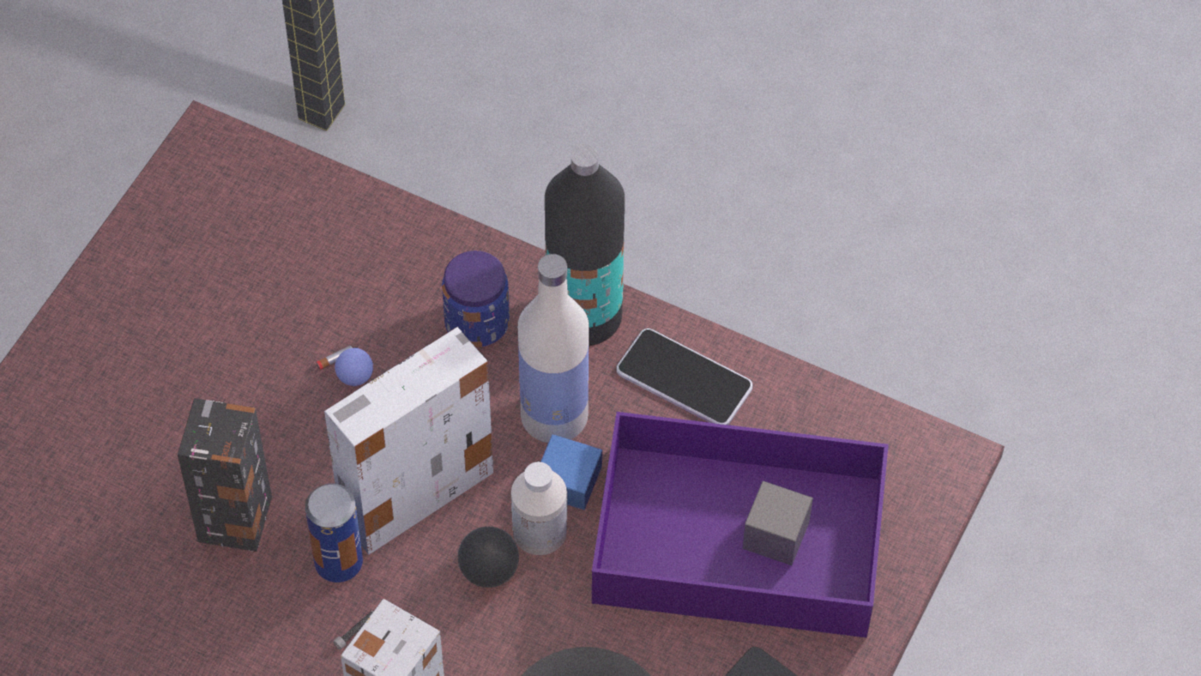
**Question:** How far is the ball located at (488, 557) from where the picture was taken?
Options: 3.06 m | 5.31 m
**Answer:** 3.06 m

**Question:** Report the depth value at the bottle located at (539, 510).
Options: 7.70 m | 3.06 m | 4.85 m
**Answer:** 3.06 m

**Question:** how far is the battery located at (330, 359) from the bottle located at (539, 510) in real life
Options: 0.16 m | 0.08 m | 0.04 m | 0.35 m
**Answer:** 0.35 m

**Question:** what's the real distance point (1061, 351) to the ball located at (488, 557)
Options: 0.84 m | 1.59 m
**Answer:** 1.59 m

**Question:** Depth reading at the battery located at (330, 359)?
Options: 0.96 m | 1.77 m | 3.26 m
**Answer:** 3.26 m

